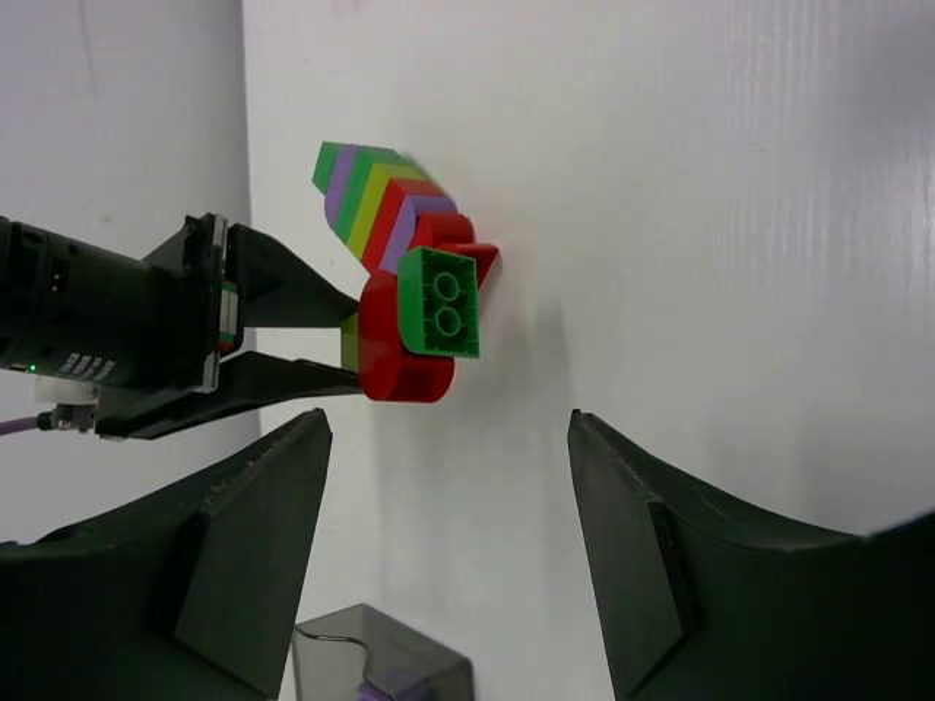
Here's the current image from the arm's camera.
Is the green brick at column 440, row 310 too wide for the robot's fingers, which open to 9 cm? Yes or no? No
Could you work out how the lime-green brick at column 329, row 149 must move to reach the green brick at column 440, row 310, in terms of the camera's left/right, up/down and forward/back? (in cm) 8.3 cm right, 11.8 cm down and 13.6 cm back
